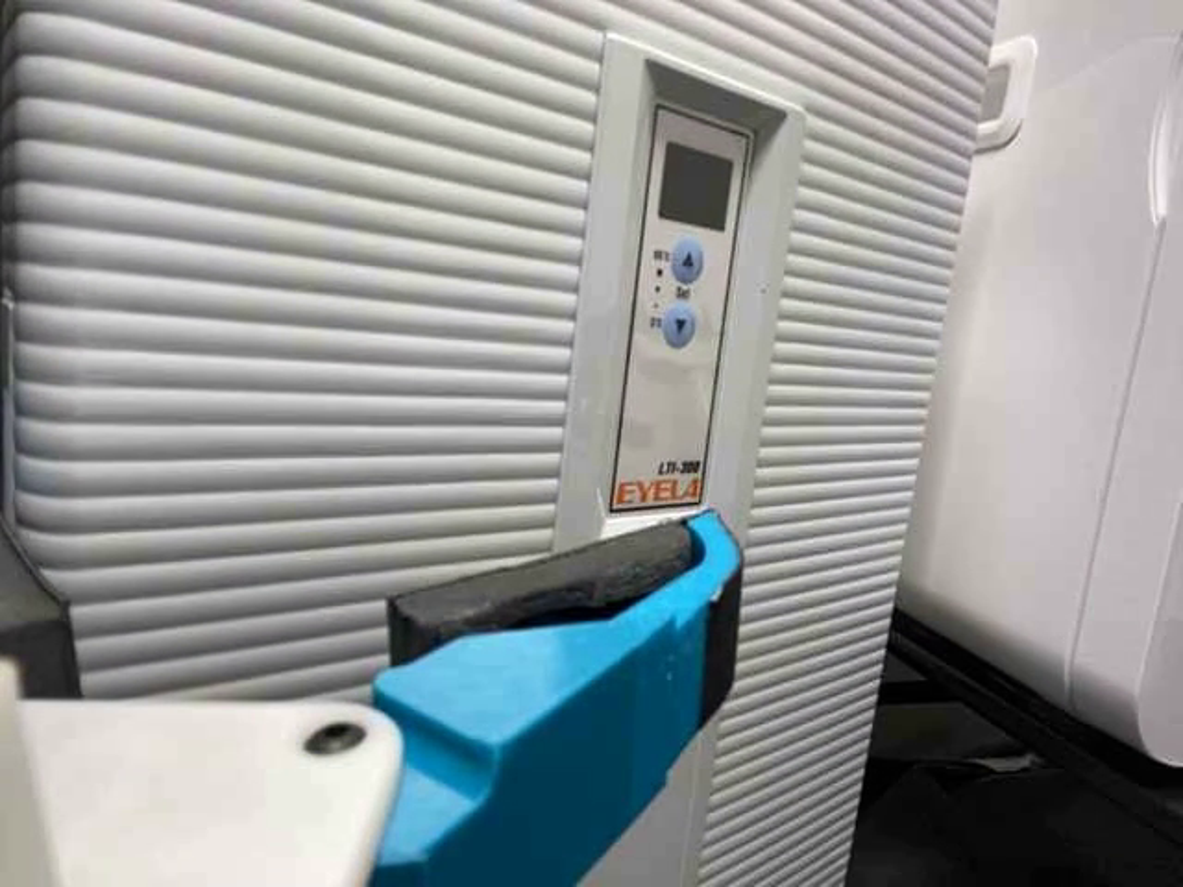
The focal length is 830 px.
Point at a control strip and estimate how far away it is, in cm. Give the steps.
Position in the image: (688, 370)
Edge pixels: (660, 506), (703, 119)
Apparent span = sqrt((703 - 660)^2 + (506 - 119)^2) = 389 px
Actual span: about 11.1 cm
Distance = focal length * actual span / apparent span = 830 * 11.1 / 389 = 23.7 cm
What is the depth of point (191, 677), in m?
0.176
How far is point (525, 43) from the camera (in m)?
0.195
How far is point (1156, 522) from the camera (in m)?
0.293
